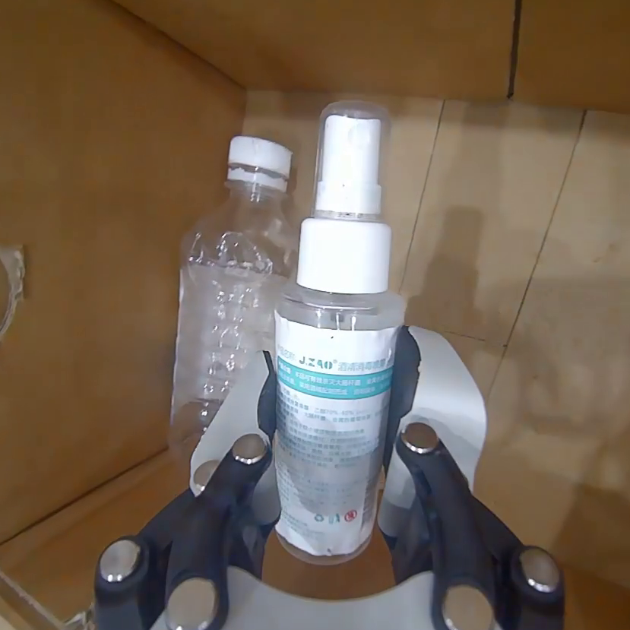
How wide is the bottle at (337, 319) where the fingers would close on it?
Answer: Approx. 3.6 cm.
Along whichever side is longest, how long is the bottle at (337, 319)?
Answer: Approx. 14.5 cm.
